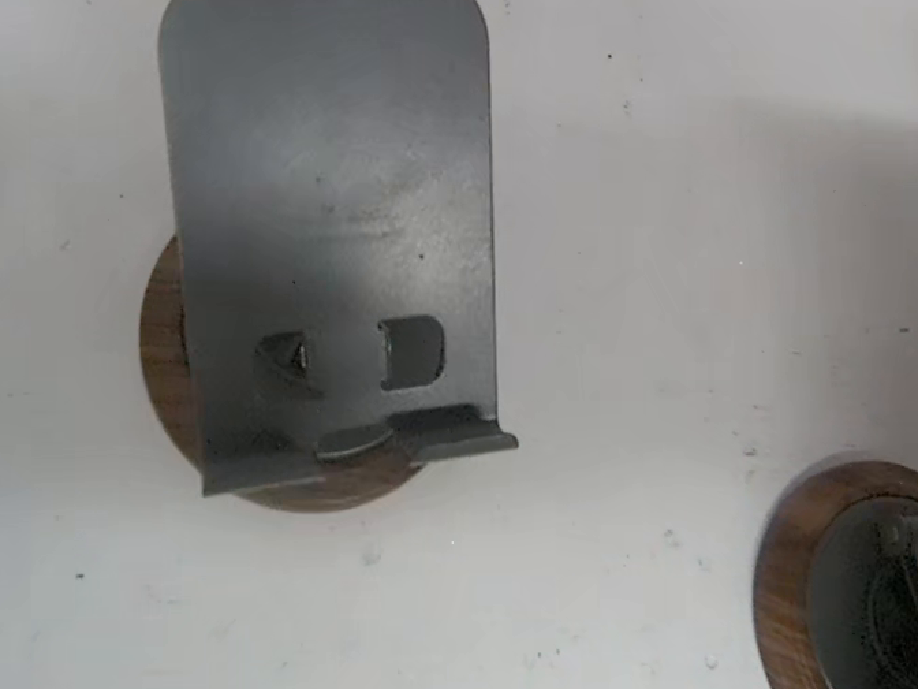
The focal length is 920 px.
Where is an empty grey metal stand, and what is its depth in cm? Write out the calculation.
Position in the image: (329, 207)
Opposite edges: (167, 245), (494, 222)
Size in the image = √((494 - 167)² + (245 - 222)²) = 328 px
Actual size ≈ 7.0 cm
Depth = focal length × actual size / size in the image = 920 × 7.0 / 328 = 19.6 cm
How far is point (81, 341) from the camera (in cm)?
25.0
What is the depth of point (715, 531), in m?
0.279
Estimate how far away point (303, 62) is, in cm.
18.9
